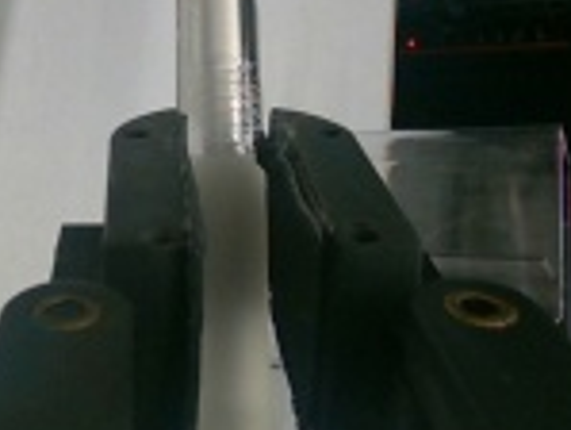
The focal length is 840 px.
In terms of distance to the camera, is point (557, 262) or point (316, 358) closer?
point (316, 358)

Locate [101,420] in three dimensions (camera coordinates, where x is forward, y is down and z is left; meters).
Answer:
(0.057, 0.014, 0.013)

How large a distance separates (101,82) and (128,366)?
16.0cm

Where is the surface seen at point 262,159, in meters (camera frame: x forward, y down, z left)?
(0.093, -0.006, 0.003)

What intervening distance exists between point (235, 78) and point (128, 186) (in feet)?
0.062

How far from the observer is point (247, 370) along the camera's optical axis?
8.7 cm

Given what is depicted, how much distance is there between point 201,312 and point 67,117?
130 millimetres

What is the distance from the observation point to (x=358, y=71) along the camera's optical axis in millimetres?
444

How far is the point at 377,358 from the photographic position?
78 mm

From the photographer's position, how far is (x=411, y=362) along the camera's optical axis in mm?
71

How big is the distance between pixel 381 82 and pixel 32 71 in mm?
328

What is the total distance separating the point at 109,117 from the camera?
0.708ft

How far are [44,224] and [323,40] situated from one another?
0.228 metres

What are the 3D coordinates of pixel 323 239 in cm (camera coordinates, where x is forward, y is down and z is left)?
(7.6, 0.2, -0.3)

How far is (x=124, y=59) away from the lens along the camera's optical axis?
22.3 cm

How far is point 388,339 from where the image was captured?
77 millimetres

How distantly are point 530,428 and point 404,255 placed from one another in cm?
2.0

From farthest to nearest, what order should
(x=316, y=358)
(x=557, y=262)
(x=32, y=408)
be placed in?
(x=557, y=262) → (x=316, y=358) → (x=32, y=408)

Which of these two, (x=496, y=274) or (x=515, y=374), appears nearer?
(x=515, y=374)

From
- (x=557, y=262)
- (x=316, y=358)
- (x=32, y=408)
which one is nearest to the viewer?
(x=32, y=408)

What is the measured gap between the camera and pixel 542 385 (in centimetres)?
6.4

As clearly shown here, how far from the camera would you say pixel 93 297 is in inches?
2.74
